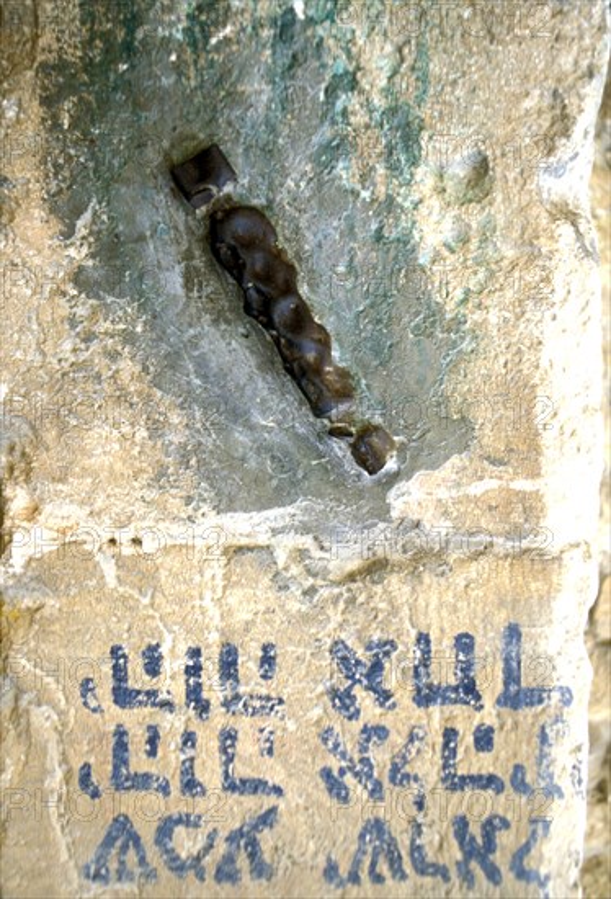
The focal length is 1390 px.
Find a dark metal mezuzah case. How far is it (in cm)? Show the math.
Position in the image: (280, 304)
Edges: (191, 157), (378, 471)
Size in the image = √((378 − 191)² + (471 − 157)²) = 365 px
True size ≈ 13.0 cm
Depth = focal length × true size ÷ size in the image = 1390 × 13.0 ÷ 365 = 49.5 cm
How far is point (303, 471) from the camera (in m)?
0.513
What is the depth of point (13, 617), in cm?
51.8
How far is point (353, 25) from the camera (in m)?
0.488
